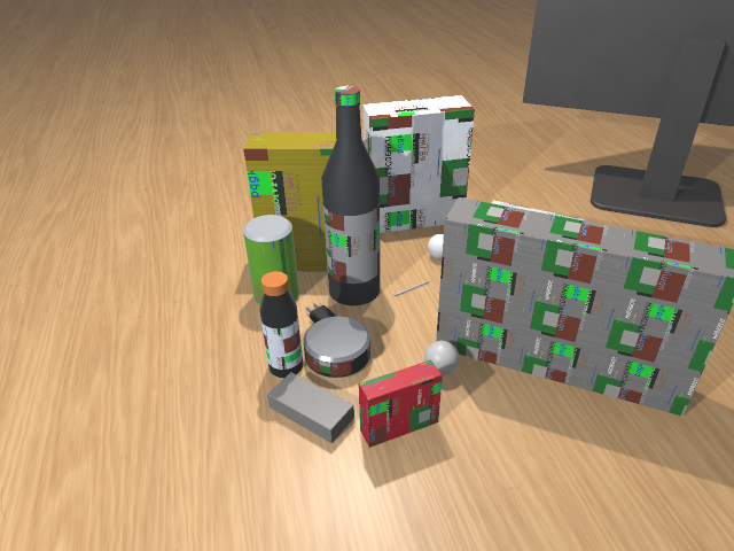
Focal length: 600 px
How far back from the lens is pixel <410, 169>, in mm?
Answer:
955 mm
How far back from the lens is the bottle at <280, 326>, in mm?
Answer:
700 mm
How far back from the lens is the box at <399, 402>, in mm?
Answer:
639 mm
How far back from the lens is pixel <314, 352>, in mm?
Answer:
736 mm
How far back from the lens is pixel <234, 160>, in mm?
Answer:
1251 mm
How far back from the lens is pixel <112, 413>, in mm?
Answer:
708 mm
